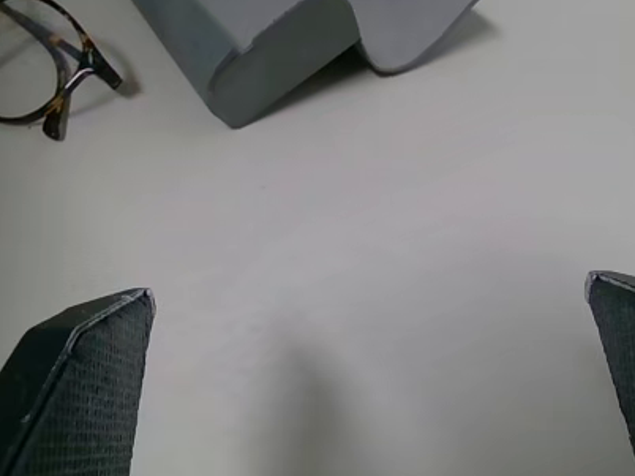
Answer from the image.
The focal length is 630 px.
(1) Measure how far the surface at column 184, row 2 and the surface at column 465, row 38 are from each other. In centimeters, please.
Solution: 11.5
(2) Give me the range from the camera to the surface at column 226, row 152. In centimeters, please.
Solution: 22.3
(3) Which is at a greater distance from the camera, the surface at column 465, row 38 or the surface at column 79, row 362?
Solution: surface at column 465, row 38
(4) For the surface at column 184, row 2 and the surface at column 624, row 369, whose distance to the camera is larger?
Solution: surface at column 184, row 2
(5) Say the depth of the surface at column 259, row 48. In centimeters, please.
Solution: 20.9
(6) How far off is the surface at column 82, row 350 from whoever took this picture (centimeters)?
Solution: 7.2
(7) Taking depth into account, what's the distance between the surface at column 624, row 369 and the surface at column 259, row 48 (centimeters)?
Solution: 15.8
